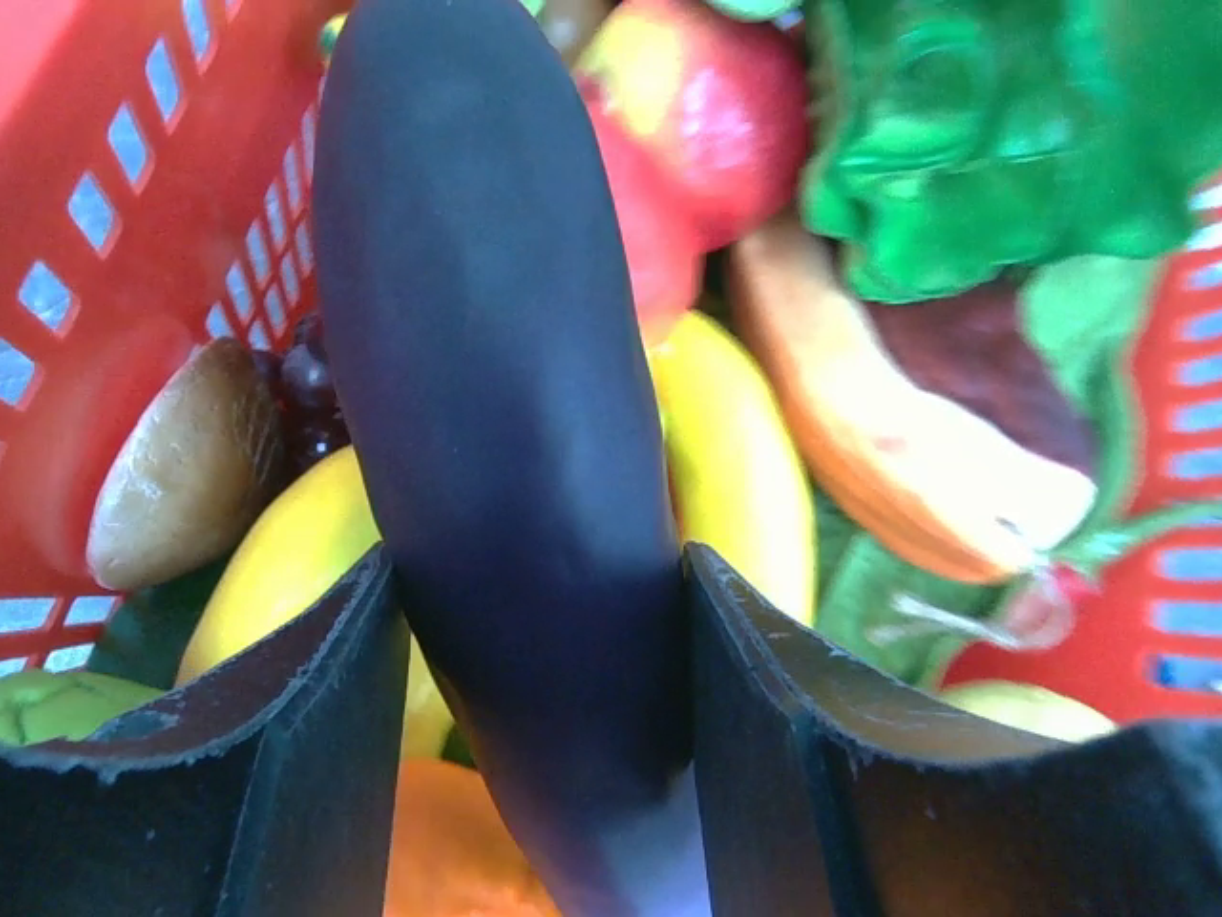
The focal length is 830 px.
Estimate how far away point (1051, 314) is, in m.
0.247
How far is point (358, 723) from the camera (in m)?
0.075
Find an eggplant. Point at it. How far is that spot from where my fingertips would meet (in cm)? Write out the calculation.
Where the fingertips would meet: pixel (548, 564), depth ≈ 14.9 cm
Eggplant: pixel (493, 383), depth ≈ 11.0 cm
Ahead = object depth - fingertip depth = 11.0 - 14.9 = -3.9 cm
Right of the fingertips ≈ -0.7 cm
Down from the fingertips ≈ -2.9 cm
Distance = sqrt(ahead^2 + right^2 + down^2) = sqrt((-3.9)^2 + (-0.7)^2 + (-2.9)^2) = 4.9 cm
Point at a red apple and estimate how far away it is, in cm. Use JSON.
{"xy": [695, 71], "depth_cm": 21.2}
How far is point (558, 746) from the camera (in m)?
0.127
